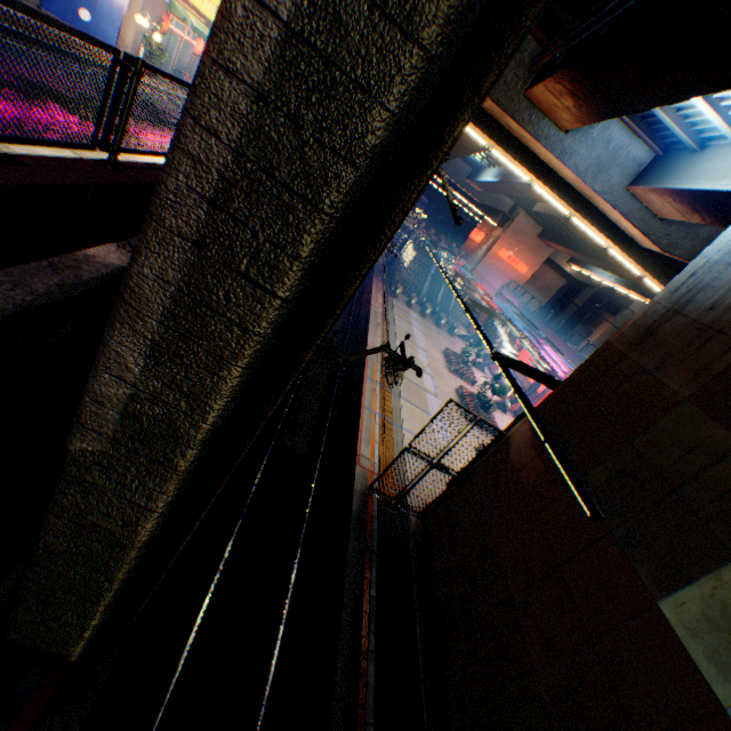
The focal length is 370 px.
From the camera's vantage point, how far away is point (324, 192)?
8.90 ft

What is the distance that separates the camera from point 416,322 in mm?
37062

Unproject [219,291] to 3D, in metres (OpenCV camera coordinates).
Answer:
(-1.23, -0.62, 3.10)

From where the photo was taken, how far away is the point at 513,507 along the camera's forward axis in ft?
34.8

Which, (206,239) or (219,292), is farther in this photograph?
(219,292)

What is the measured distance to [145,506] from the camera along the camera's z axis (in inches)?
171

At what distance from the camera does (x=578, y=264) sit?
143 feet

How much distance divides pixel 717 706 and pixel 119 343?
9.28 m

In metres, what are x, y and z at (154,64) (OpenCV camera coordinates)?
(-10.94, -15.62, 18.97)

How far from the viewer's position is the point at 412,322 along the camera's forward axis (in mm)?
36281

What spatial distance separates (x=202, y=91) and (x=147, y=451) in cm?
339

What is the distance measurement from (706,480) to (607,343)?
488cm

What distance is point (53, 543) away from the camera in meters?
4.73

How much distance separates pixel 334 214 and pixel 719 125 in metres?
13.6

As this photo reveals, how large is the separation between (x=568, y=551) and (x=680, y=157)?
1350 centimetres

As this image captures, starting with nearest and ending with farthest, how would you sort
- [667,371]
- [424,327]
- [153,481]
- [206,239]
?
[206,239]
[153,481]
[667,371]
[424,327]

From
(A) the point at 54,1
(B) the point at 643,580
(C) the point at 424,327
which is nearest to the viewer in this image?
(B) the point at 643,580

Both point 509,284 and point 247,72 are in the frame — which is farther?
point 509,284

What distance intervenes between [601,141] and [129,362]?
673 inches

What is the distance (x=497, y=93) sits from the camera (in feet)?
42.8

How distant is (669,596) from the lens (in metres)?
6.49

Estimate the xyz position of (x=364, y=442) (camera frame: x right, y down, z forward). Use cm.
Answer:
(-3, 338, 1603)

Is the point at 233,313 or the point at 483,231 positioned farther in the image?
the point at 483,231
